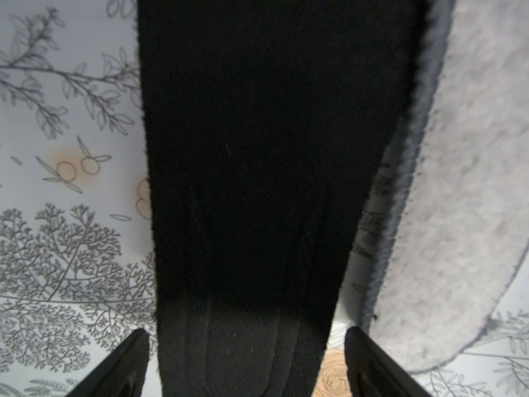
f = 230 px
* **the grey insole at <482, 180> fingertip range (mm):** 96
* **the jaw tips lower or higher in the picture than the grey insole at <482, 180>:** lower
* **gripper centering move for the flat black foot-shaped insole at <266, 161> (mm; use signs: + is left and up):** -7, 66
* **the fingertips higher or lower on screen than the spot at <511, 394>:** higher
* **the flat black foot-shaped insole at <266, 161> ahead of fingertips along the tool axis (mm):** 10
